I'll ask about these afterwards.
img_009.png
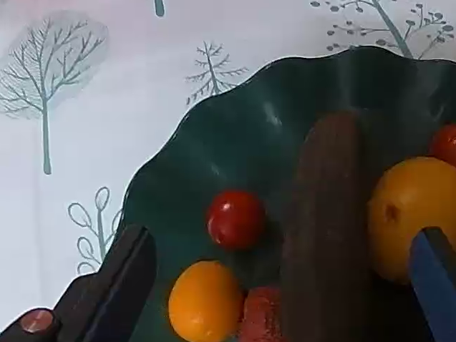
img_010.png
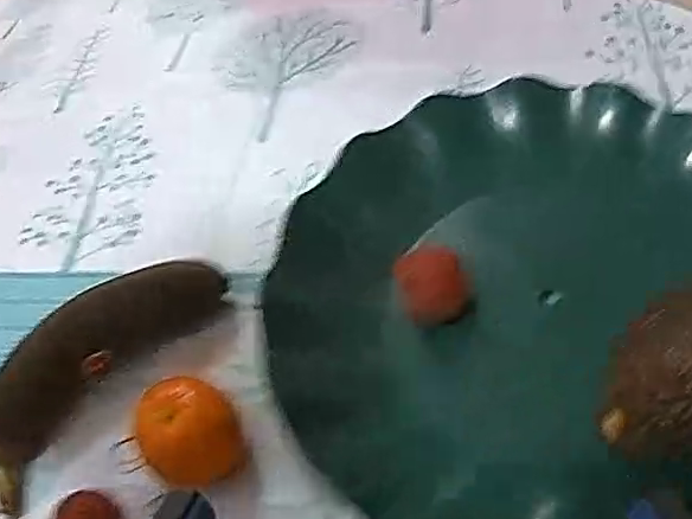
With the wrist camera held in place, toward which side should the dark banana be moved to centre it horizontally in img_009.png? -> left
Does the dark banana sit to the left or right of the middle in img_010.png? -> left
